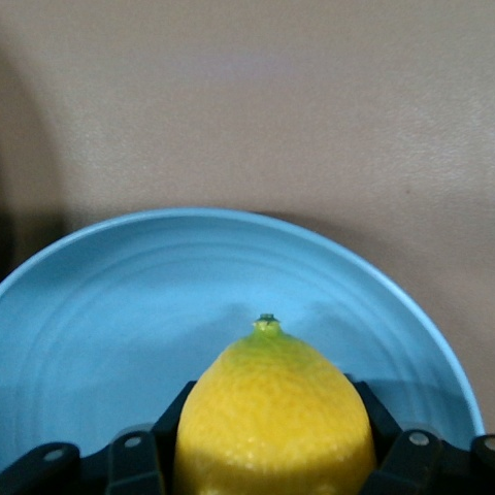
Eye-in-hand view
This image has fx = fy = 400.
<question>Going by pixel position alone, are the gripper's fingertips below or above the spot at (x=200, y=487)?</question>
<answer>In the picture, the gripper's fingertips are above the spot at (x=200, y=487).</answer>
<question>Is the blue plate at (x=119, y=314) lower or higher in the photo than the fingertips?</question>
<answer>In the photo, the blue plate at (x=119, y=314) appears higher than the fingertips.</answer>
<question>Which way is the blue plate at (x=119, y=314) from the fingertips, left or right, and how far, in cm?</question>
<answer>6.1 cm left, approximately.</answer>
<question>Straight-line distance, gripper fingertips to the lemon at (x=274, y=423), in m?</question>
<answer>I'd put it at 0.063 m.</answer>
